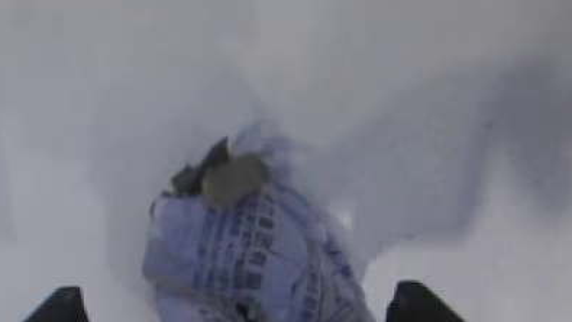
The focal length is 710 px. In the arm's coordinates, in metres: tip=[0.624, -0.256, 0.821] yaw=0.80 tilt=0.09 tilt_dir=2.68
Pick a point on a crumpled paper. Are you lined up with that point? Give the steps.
Crumpled paper: at (254, 271)
Going straight down, the gripper lands at: (233, 301)
Error right in the image ≈ 0.004 m
Error up in the image ≈ 0.005 m
Image right, in the arm's axes = (cos(yaw), sin(yaw)) = (cos(0.80), sin(0.80)) = (0.697, 0.717)
Image up, in the arm's axes = (-sin(yaw), cos(yaw)) = (-0.717, 0.697)
Move = error right · image right + error up · image up = 0.004 · (0.697, 0.717) + 0.005 · (-0.717, 0.697) = (-0.001, 0.006) m
Target = tip + move = (0.624, -0.256) + (-0.001, 0.006) = (0.623, -0.250) m
Length of the move = √((-0.001)² + 0.006²) = 0.006 m
Lined up (within 0.02 m)? 0.006 < 0.02, so yes
